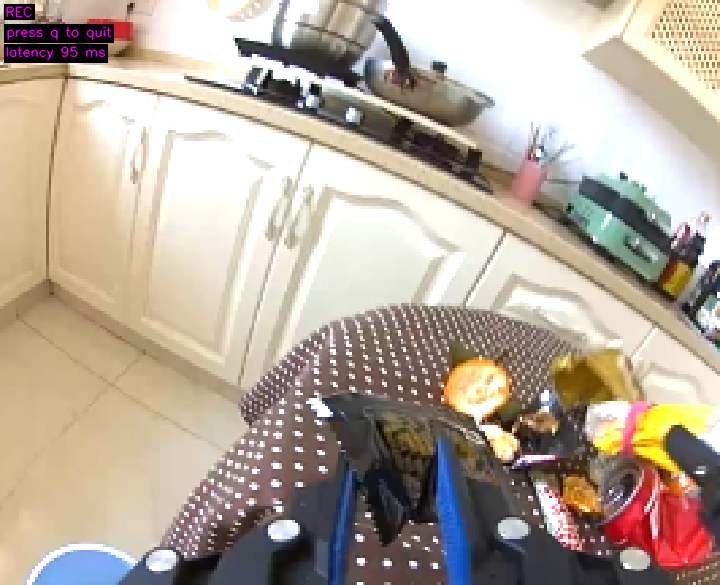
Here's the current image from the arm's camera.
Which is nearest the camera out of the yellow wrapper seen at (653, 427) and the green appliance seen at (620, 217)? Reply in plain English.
Closer: the yellow wrapper
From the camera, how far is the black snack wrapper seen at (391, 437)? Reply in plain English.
About 11.2 cm.
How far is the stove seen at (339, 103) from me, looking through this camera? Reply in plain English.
Depth: 88.5 cm.
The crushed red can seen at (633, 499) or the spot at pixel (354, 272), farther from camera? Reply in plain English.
The spot at pixel (354, 272) sits farther back.
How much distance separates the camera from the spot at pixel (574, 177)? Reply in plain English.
Its depth is about 113.8 cm.
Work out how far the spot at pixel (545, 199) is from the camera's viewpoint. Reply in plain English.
Roughly 114.8 cm.
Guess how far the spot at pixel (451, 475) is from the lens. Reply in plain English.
Approximately 9.4 cm.
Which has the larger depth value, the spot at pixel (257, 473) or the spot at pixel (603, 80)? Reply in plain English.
It would be the spot at pixel (603, 80).
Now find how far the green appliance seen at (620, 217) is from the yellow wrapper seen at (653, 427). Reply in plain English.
78.6 cm
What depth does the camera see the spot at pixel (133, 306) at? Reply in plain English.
104.6 cm, roughly.
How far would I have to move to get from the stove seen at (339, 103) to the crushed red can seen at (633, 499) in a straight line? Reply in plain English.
93.5 cm or so.
